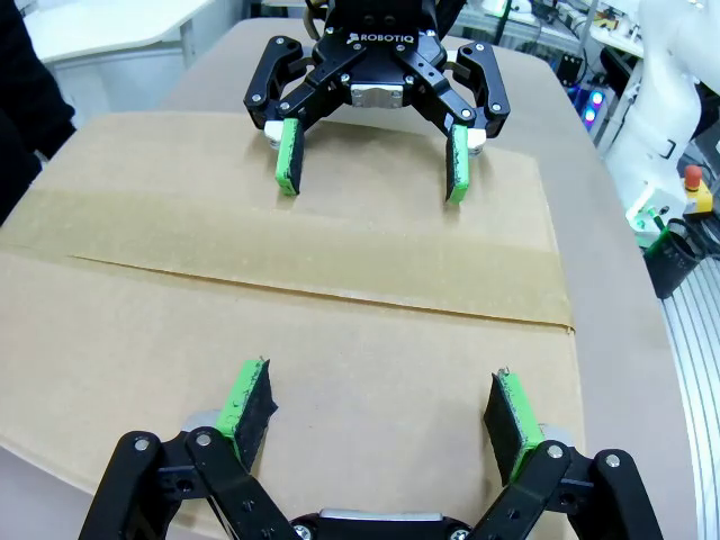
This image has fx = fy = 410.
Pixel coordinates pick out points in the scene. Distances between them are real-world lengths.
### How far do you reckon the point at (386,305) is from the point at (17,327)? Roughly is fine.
179 millimetres

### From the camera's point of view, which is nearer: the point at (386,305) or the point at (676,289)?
the point at (386,305)

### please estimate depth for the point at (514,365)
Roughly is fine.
157 millimetres

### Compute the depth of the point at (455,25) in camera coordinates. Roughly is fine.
1307 millimetres

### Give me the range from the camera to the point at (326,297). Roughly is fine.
172 millimetres

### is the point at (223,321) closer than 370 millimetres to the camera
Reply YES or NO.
YES

